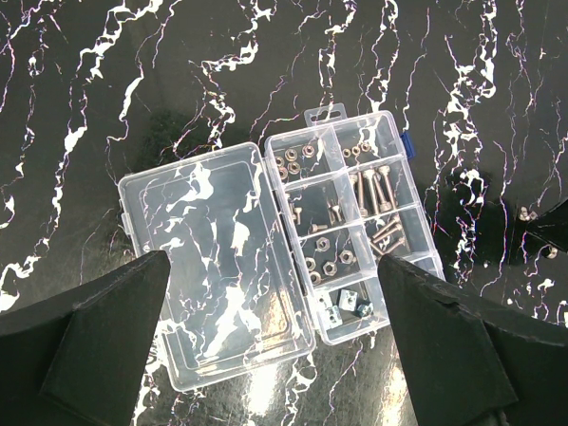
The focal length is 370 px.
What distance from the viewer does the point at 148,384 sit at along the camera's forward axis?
33.0 centimetres

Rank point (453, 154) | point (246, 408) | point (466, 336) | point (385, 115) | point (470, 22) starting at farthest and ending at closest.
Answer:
1. point (470, 22)
2. point (453, 154)
3. point (385, 115)
4. point (246, 408)
5. point (466, 336)

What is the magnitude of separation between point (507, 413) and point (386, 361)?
33.2cm

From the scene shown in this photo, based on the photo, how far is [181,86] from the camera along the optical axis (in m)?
0.371

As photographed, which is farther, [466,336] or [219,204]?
[219,204]

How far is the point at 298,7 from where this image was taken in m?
0.409

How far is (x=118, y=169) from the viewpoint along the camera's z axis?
0.349 m

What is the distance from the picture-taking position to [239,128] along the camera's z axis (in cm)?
37.7

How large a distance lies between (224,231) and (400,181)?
18.5cm

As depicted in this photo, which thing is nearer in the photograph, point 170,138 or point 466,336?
point 466,336

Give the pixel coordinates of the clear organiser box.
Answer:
(353,223)

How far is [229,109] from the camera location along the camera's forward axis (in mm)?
378

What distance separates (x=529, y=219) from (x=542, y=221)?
2.3 cm

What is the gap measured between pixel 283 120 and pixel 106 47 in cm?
18.9

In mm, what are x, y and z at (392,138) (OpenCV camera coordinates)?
(109, -74, 371)

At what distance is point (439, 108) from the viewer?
42.7 cm

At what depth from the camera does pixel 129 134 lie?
355 millimetres

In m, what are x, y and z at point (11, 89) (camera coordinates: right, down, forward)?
(-0.254, -0.115, 0.339)
